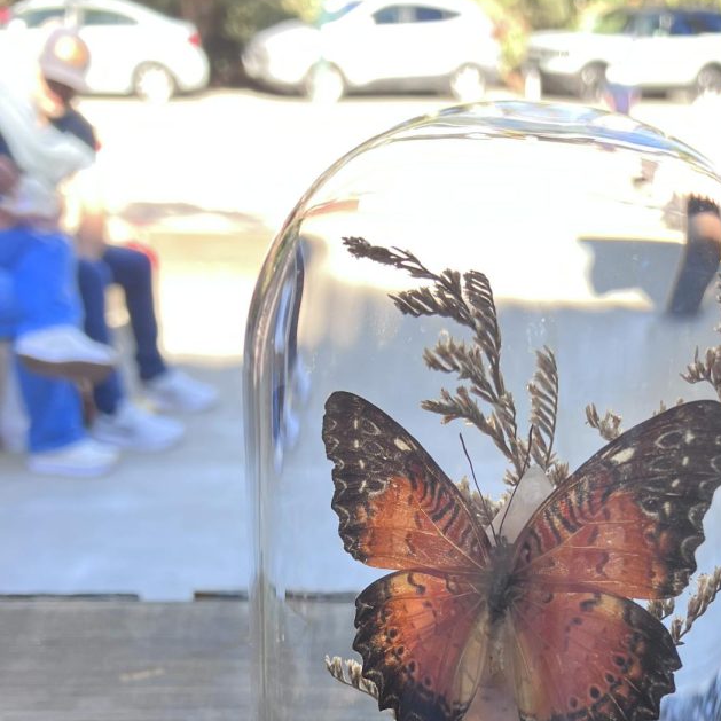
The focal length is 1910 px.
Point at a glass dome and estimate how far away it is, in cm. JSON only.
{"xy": [508, 597], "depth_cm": 33.9}
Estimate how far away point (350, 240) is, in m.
0.34
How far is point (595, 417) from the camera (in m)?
0.35
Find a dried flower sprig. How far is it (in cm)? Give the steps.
Position in the image: (454, 352)
Endpoints: (401, 248), (523, 468)
Size in the image = √((523 - 401)² + (468 - 248)²) = 252 px
True size ≈ 4.5 cm
Depth = focal length · true size / size in the image = 1910 · 4.5 / 252 = 34.1 cm
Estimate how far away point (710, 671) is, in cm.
38.4
